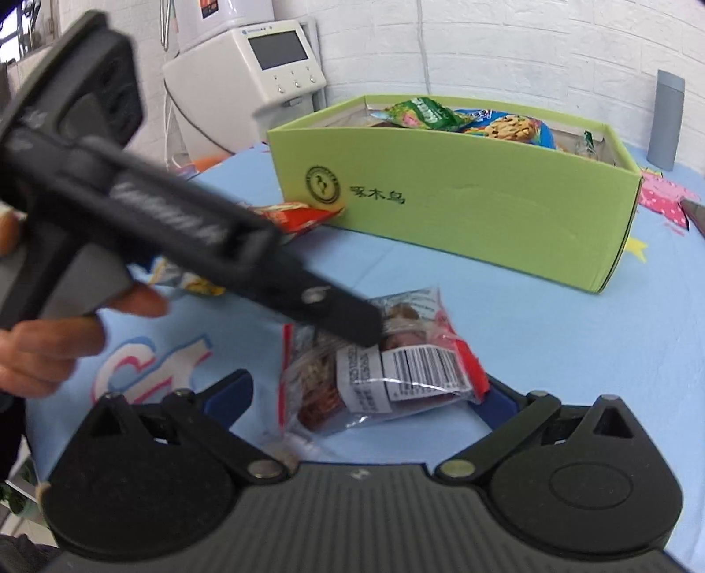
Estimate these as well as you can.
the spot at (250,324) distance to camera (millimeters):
208
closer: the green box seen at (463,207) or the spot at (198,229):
spot at (198,229)
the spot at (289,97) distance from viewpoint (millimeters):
663
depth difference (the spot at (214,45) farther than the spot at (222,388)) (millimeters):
450
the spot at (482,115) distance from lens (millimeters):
236
